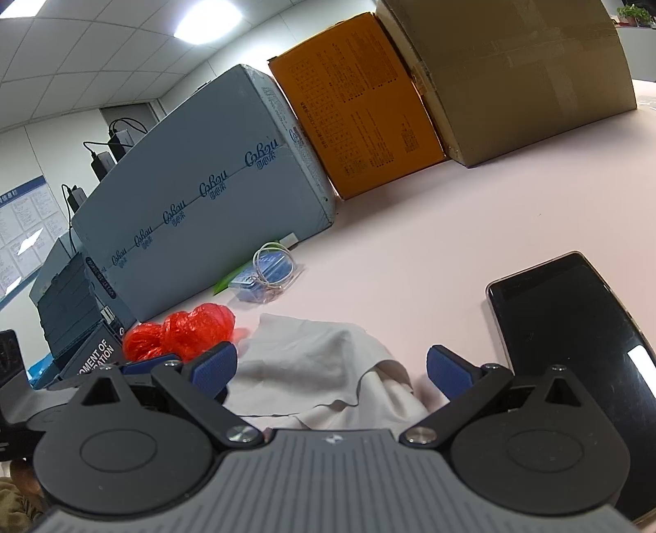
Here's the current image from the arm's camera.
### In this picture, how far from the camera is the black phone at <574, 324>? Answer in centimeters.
Depth: 11.4 cm.

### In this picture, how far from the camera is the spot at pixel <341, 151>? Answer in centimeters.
Depth: 48.8 cm.

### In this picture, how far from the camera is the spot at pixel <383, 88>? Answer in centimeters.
Depth: 41.9 cm.

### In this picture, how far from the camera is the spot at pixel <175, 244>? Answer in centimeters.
Depth: 46.2 cm.

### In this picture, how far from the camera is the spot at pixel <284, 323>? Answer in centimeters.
Depth: 26.4 cm.

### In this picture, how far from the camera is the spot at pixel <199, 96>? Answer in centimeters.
Depth: 35.1 cm.

